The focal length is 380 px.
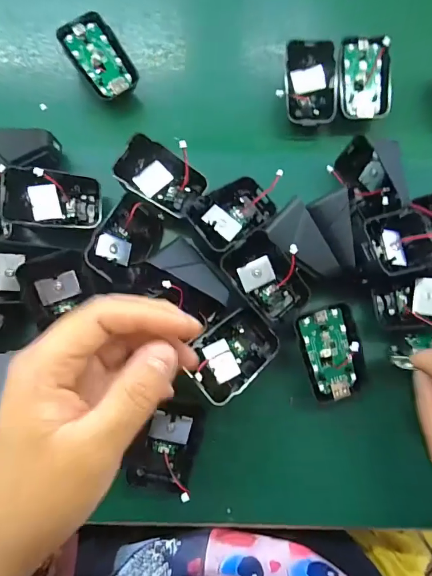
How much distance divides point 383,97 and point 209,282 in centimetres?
23.2

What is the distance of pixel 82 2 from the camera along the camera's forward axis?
0.889 m

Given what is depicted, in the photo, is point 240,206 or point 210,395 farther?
point 240,206

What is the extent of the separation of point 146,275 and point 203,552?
0.654ft

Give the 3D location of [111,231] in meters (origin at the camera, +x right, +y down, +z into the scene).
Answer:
(-0.081, -0.044, 0.300)

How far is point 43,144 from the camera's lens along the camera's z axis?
297mm

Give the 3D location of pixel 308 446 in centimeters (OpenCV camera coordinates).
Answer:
(7.5, 12.7, 31.0)

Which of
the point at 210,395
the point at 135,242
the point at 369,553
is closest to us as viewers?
the point at 210,395

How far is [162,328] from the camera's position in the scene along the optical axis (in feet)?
0.558

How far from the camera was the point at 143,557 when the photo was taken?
0.858ft

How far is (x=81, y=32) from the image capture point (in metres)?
0.331

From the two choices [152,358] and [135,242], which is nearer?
[152,358]

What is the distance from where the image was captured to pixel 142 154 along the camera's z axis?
0.299 meters

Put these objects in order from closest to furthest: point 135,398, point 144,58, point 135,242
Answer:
point 135,398 → point 135,242 → point 144,58

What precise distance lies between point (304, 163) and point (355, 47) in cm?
10.2

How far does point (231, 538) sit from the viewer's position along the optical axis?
0.275m

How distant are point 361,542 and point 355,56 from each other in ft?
1.607

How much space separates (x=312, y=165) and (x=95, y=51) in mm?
219

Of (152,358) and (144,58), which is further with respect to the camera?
(144,58)

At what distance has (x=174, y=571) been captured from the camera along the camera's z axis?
0.836ft

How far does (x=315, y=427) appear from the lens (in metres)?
0.309

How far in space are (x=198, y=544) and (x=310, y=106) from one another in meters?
0.366

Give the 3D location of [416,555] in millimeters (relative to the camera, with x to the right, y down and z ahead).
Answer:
(230, 306, 440)
